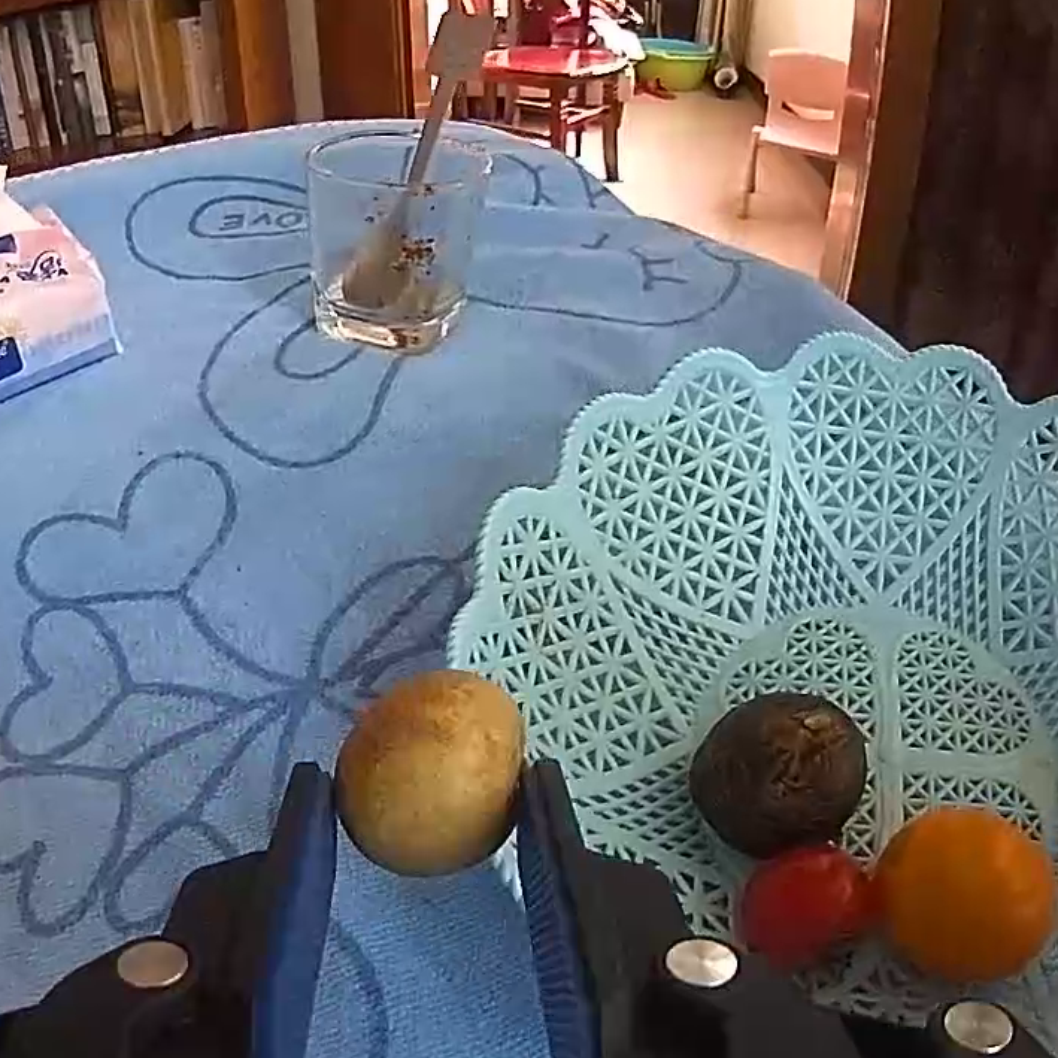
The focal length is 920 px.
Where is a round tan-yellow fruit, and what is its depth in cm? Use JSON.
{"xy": [432, 791], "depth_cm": 11.1}
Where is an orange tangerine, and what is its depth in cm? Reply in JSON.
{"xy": [969, 893], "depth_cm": 15.3}
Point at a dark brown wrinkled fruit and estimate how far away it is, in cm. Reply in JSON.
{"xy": [779, 773], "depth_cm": 18.7}
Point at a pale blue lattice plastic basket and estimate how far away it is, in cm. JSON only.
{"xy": [958, 497], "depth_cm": 23.9}
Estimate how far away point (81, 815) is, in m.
0.212
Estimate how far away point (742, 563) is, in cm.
24.9
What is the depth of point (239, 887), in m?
0.092
